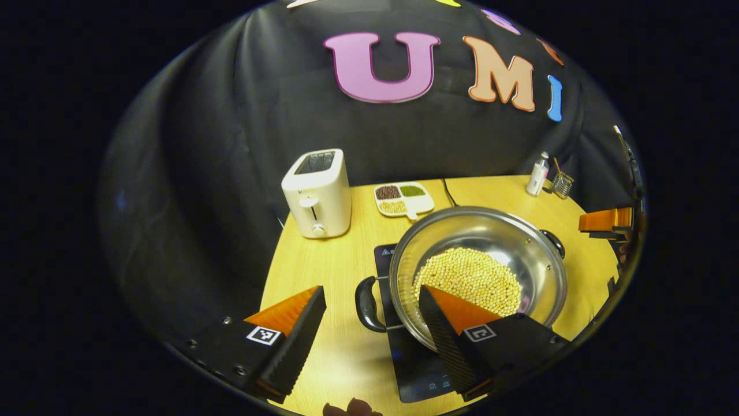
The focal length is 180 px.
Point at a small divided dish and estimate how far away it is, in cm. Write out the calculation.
Position in the image: (404, 200)
Edges: (376, 201), (433, 201)
Size in the image = 433 - 376 = 57 px
Physical size ≈ 16.1 cm
Distance = focal length * physical size / size in the image = 180 * 16.1 / 57 = 50.8 cm
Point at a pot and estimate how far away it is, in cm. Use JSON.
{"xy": [481, 229], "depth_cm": 26.9}
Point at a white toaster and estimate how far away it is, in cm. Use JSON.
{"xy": [316, 191], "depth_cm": 32.3}
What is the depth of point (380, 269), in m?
0.286
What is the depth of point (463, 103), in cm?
39.8
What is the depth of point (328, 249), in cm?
38.3
